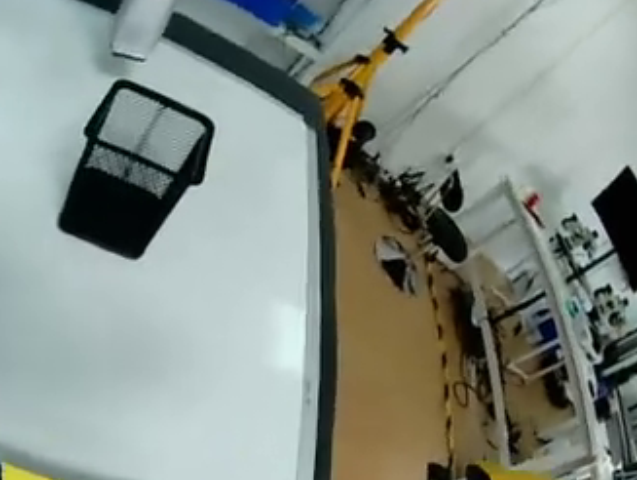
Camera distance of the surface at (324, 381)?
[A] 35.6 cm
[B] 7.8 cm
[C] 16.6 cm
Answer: A
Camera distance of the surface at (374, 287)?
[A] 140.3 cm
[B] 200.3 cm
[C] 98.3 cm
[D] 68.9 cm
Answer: B
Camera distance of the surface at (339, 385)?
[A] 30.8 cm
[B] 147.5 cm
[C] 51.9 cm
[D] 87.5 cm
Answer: B
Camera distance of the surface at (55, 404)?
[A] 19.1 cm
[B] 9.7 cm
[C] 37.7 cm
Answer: A
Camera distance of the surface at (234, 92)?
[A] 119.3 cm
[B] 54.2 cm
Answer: B
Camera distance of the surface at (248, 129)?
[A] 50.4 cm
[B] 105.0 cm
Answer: A
